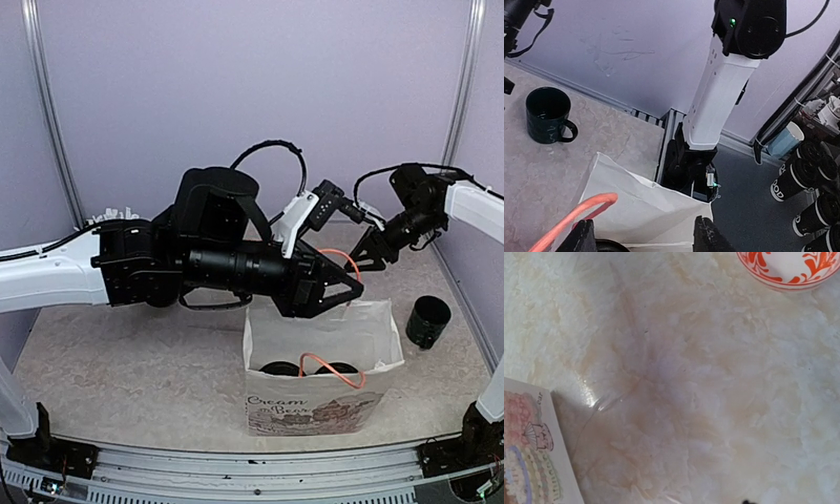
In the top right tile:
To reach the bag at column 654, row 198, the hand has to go right.
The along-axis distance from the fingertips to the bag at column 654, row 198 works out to 9.1 cm.
